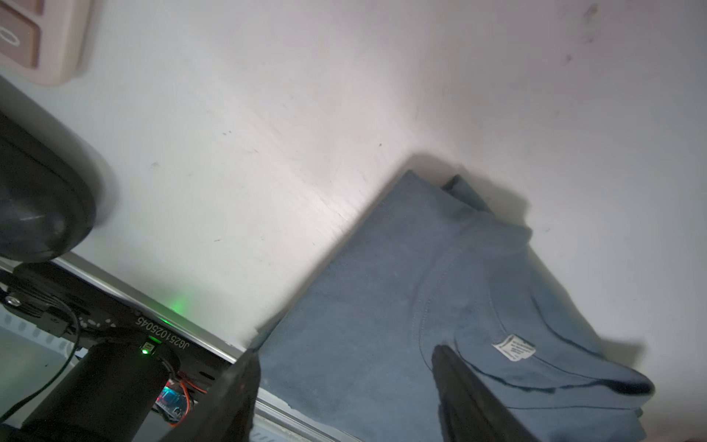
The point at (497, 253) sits 13.5cm from the camera.
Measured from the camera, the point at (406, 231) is 13.3cm away.
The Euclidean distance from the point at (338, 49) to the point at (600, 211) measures 15.3cm.
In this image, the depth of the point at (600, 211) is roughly 13.0cm.
